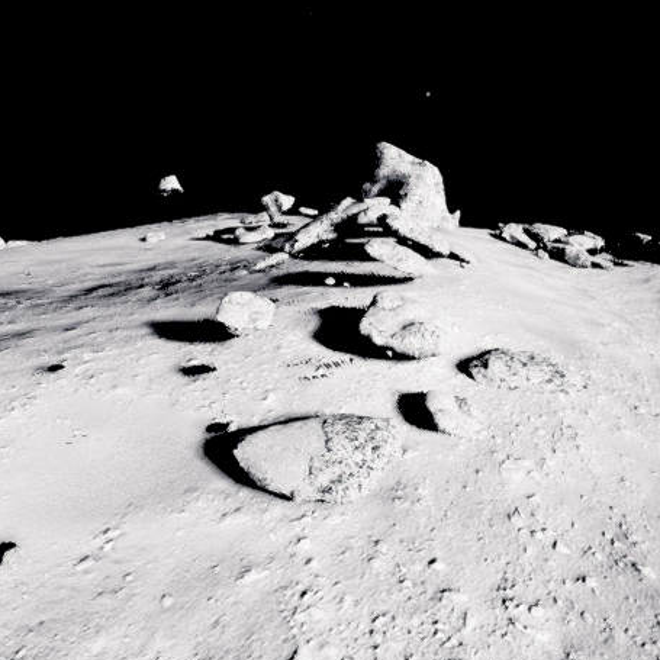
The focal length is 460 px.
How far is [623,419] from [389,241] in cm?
358

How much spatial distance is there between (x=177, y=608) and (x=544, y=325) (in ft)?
16.4

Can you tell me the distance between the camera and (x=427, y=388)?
3.98 metres

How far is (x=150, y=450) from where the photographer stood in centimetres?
322

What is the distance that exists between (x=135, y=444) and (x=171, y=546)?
0.96m

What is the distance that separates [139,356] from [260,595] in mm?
2681

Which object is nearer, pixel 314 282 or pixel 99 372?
pixel 99 372

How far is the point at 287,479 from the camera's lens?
277 centimetres

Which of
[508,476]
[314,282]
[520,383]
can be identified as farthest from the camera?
[314,282]

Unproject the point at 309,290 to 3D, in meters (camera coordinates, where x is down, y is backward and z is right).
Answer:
(-0.54, -6.51, -0.25)

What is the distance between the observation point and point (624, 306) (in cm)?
840

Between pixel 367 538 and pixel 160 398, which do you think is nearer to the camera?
pixel 367 538

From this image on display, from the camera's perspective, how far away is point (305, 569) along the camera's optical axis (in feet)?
7.73

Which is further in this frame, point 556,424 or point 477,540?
point 556,424

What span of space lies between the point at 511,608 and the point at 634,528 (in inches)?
44.7

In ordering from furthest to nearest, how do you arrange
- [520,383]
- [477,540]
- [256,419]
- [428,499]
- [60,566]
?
1. [520,383]
2. [256,419]
3. [428,499]
4. [477,540]
5. [60,566]

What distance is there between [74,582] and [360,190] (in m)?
13.6

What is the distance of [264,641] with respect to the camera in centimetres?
199

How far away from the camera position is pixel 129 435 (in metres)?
3.34

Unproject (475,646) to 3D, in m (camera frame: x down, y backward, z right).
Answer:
(1.37, -1.95, 0.63)

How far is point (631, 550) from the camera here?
2.47 meters

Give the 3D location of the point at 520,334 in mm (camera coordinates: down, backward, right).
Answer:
(51, -5110, 2191)

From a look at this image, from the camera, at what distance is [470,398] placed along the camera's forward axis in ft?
12.7
